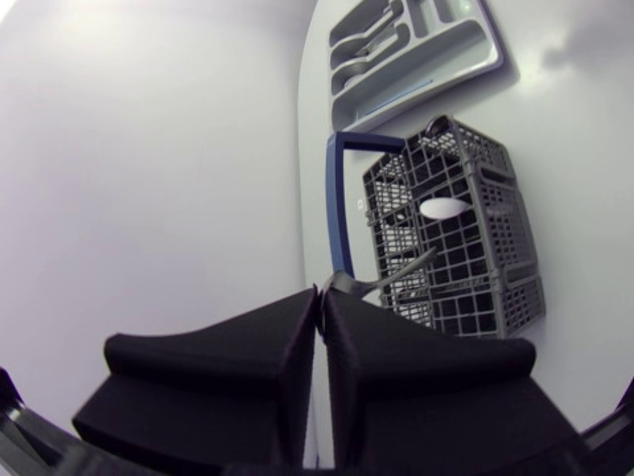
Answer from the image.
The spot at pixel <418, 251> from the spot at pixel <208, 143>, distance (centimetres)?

Roughly 64.1 centimetres

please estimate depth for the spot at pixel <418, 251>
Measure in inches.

Roughly 11.4 inches

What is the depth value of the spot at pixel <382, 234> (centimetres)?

Roughly 33.5 centimetres

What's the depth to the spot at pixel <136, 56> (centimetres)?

Roughly 64.3 centimetres

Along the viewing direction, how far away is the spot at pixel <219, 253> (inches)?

Roughly 27.7 inches

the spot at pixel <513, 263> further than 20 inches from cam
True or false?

False

